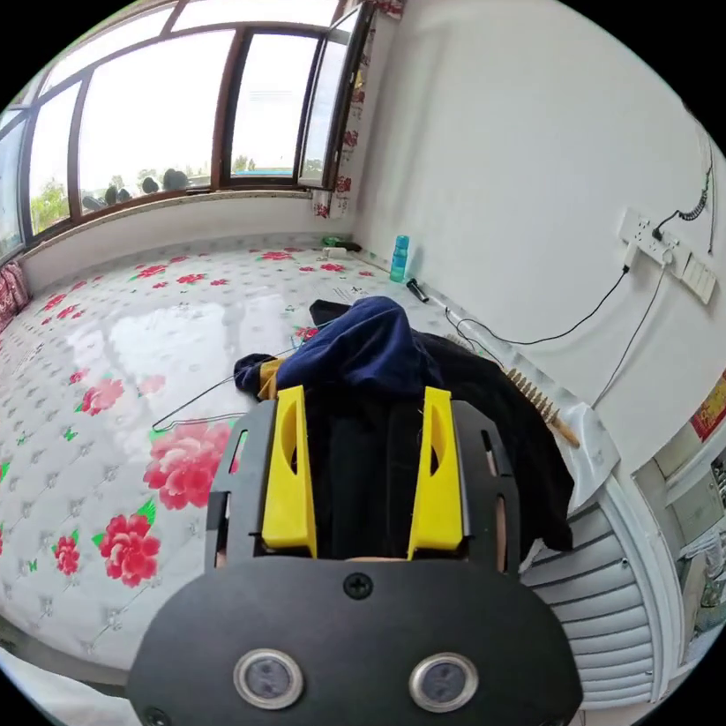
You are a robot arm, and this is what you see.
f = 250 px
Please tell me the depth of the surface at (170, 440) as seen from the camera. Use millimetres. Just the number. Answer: 365
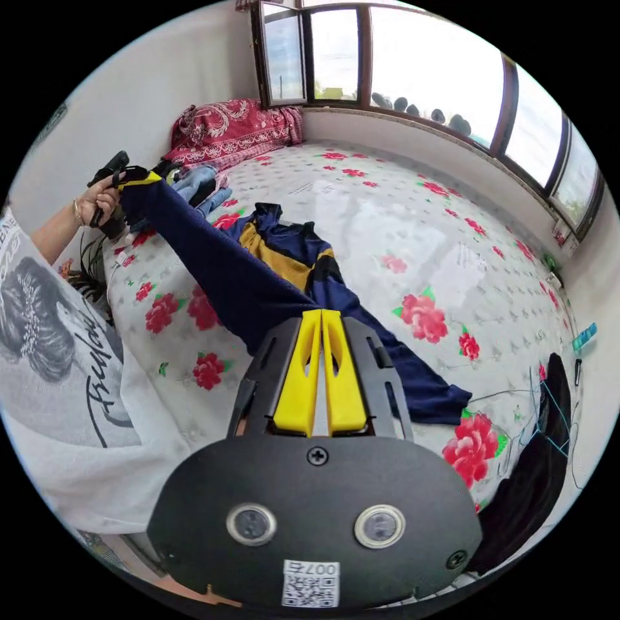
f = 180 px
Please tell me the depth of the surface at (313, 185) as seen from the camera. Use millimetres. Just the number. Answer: 717
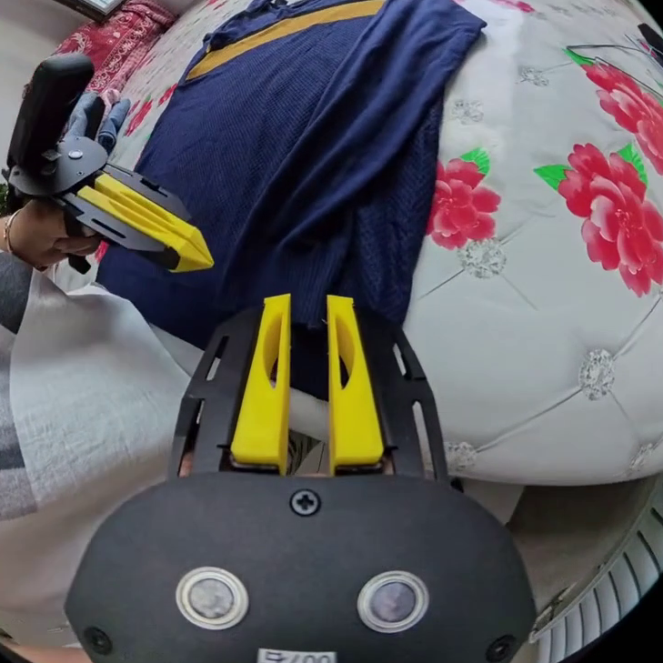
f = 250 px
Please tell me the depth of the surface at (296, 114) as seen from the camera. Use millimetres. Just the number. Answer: 193
